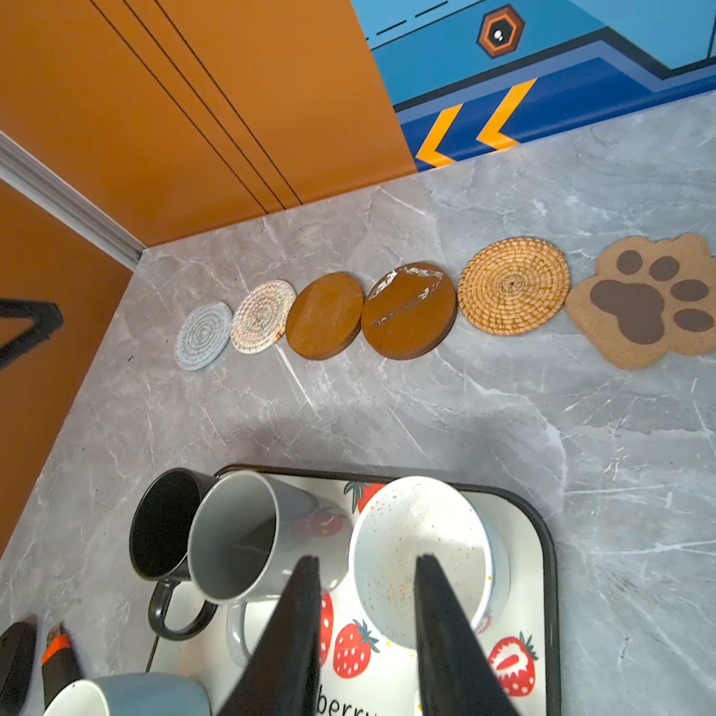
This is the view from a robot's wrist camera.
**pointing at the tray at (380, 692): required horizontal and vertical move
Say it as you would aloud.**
One centimetre to the right and twenty-six centimetres down.

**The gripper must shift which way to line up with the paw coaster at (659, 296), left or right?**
Right.

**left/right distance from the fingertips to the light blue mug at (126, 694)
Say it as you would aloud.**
Eighteen centimetres to the left.

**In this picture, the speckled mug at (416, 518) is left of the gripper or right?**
Right.

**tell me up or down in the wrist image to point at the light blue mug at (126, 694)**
Down.

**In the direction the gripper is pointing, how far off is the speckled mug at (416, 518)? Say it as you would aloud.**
Fourteen centimetres.

